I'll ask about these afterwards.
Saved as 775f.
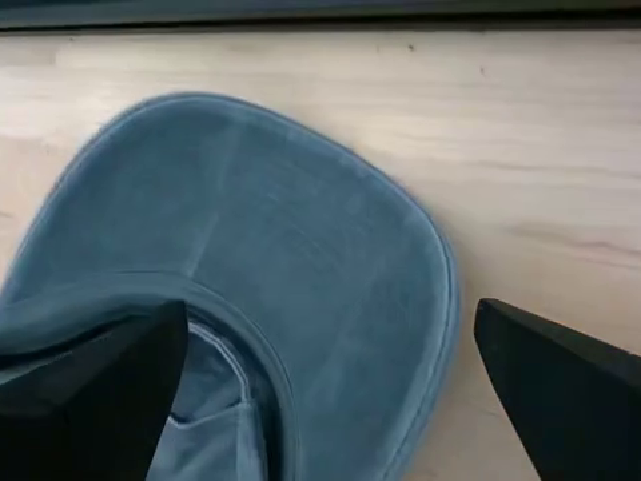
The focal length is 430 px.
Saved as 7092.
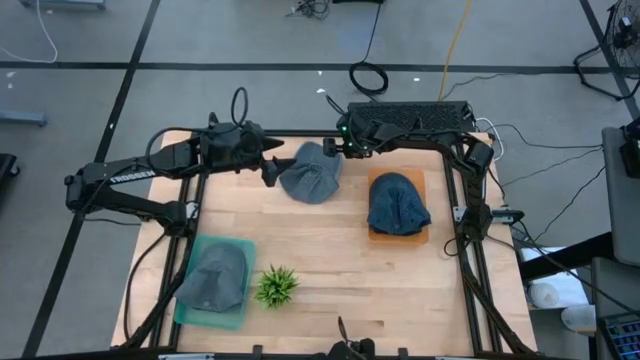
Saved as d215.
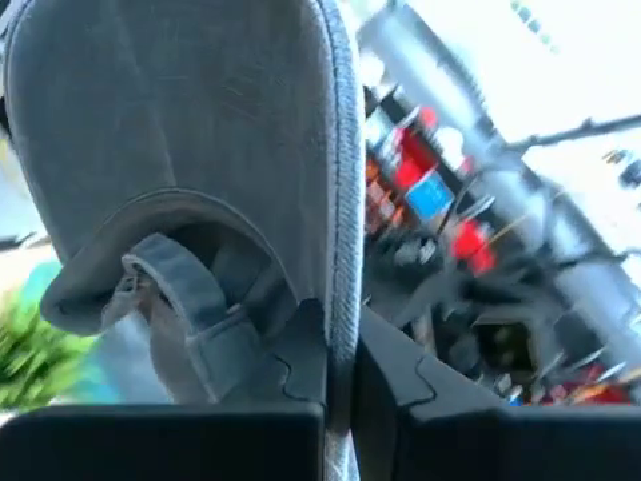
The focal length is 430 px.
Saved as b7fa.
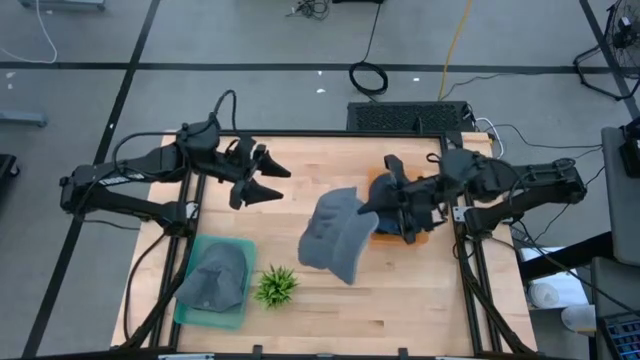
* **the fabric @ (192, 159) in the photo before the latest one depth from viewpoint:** 15.7 cm
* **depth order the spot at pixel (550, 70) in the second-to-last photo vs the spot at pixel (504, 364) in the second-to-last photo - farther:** the spot at pixel (550, 70) in the second-to-last photo
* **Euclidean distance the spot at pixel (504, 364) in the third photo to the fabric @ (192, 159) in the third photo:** 28.4 cm
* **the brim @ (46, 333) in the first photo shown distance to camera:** 17.0 cm
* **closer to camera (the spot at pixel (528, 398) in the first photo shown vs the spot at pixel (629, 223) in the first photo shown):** the spot at pixel (528, 398) in the first photo shown
